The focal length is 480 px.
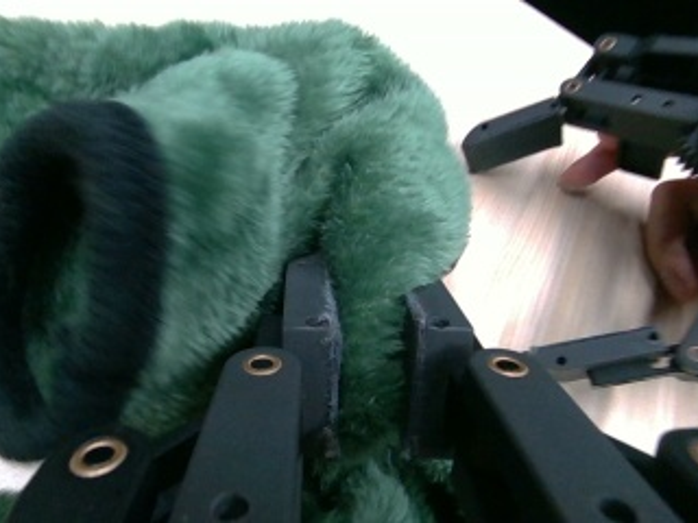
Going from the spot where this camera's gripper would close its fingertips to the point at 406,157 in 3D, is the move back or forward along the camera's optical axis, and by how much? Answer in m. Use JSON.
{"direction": "back", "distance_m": 0.021}

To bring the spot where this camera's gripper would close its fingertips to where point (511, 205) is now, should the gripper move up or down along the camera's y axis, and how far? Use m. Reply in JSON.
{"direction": "up", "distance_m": 0.033}

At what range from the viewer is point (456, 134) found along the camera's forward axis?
23.1 cm

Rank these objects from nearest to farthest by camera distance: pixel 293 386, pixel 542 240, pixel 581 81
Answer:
pixel 293 386 → pixel 581 81 → pixel 542 240

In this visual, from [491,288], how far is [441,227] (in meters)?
0.108

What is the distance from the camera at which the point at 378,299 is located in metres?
0.088

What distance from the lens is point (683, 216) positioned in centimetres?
22.0

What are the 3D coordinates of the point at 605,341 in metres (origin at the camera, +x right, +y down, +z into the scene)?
(0.080, 0.025, 0.155)

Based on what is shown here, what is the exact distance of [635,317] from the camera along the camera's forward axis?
21.4cm

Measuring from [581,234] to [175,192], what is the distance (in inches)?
8.06

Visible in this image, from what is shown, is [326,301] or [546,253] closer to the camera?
[326,301]

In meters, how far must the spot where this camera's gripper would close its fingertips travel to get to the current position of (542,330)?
0.110

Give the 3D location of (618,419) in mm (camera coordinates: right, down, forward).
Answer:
(101, 59, 184)

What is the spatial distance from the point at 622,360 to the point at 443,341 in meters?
0.105

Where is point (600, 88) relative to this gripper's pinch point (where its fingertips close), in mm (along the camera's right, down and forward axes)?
(96, -75, 77)

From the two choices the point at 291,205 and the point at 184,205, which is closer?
the point at 184,205

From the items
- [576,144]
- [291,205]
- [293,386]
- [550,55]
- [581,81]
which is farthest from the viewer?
[550,55]

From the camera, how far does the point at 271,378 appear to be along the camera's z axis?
0.067 meters

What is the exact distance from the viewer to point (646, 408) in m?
0.192

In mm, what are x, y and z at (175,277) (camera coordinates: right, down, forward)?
(-29, 3, 76)

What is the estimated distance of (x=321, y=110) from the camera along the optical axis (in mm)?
94

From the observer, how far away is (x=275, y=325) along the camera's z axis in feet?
0.287

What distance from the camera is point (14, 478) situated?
0.347 ft

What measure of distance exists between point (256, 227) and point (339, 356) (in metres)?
0.027

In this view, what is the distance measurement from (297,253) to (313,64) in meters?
0.038

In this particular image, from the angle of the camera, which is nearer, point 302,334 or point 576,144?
point 302,334

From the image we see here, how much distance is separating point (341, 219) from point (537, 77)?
0.237 metres
